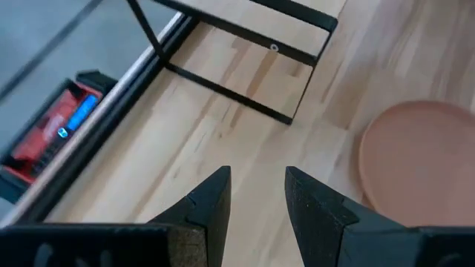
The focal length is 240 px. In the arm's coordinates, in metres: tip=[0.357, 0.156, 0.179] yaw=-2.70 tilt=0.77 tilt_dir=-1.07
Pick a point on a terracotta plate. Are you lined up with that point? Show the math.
Terracotta plate: pixel (416, 162)
Spot straight below the gripper: (257, 217)
Gap right in the picture: about 0.201 m
Gap up in the picture: about 0.063 m
Picture right, in the arm's axes = (cos(yaw), sin(yaw)) = (cos(-2.70), sin(-2.70)) = (-0.904, -0.427)
Picture up, in the arm's axes = (-sin(yaw), cos(yaw)) = (0.427, -0.904)
Move = gap right * picture right + gap up * picture up = 0.201 * (-0.904, -0.427) + 0.063 * (0.427, -0.904) = (-0.155, -0.143) m
New position = tip + move = (0.357, 0.156) + (-0.155, -0.143) = (0.202, 0.013) m
Length of the move = sqrt((-0.155)^2 + (-0.143)^2) = 0.211 m
Lined up (within 0.02 m)? 0.211 >= 0.02, so no
